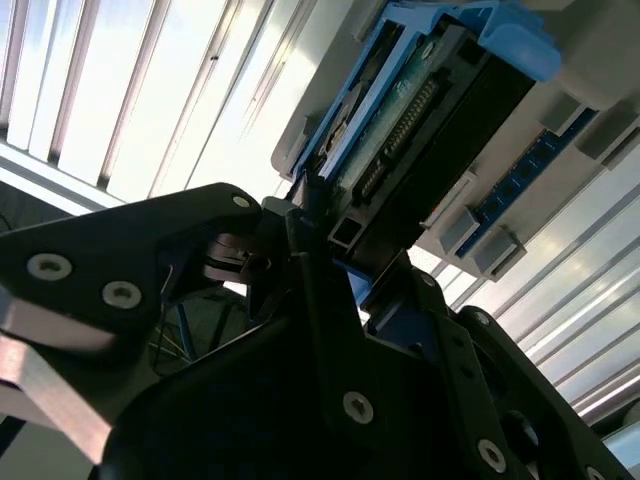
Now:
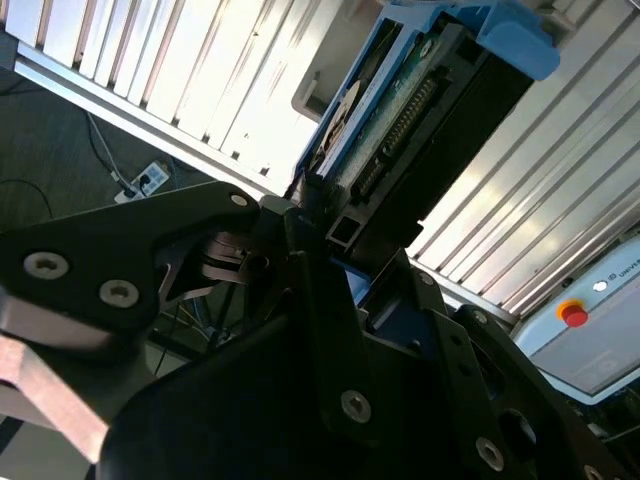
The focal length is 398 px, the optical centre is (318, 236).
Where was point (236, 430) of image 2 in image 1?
on the gripper
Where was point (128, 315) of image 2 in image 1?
on the gripper
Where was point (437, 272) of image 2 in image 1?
hidden
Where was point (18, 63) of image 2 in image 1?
out of view
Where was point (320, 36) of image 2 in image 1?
[321, 50]
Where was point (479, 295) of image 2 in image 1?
hidden
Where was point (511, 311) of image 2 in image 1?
hidden
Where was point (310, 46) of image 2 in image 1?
[305, 65]
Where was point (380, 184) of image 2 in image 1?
moved
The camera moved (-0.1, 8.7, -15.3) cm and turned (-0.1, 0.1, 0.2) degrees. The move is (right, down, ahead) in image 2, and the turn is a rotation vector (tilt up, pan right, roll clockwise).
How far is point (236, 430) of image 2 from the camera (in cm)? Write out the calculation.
In image 1: it moves with the camera, so can't triangulate
Depth by eye: about 6.2 cm
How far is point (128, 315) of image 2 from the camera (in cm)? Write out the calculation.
In image 1: it moves with the camera, so can't triangulate
Depth by eye: about 6.7 cm
